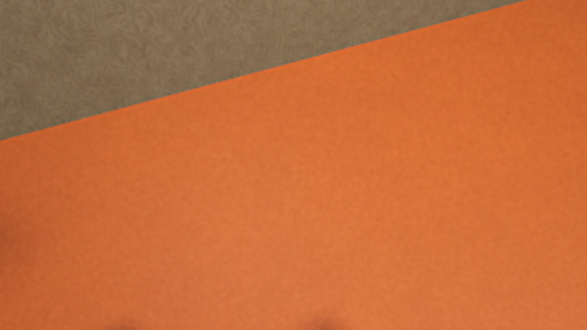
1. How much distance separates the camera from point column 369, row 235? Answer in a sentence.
It's 26.7 centimeters away.
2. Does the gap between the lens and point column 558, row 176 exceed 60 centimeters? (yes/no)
No
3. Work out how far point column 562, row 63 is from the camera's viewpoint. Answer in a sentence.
Its depth is about 36.6 centimeters.
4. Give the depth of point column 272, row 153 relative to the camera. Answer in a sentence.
Point column 272, row 153 sits about 31.1 centimeters away.
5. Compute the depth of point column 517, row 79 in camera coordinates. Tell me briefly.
Roughly 35.4 centimeters.
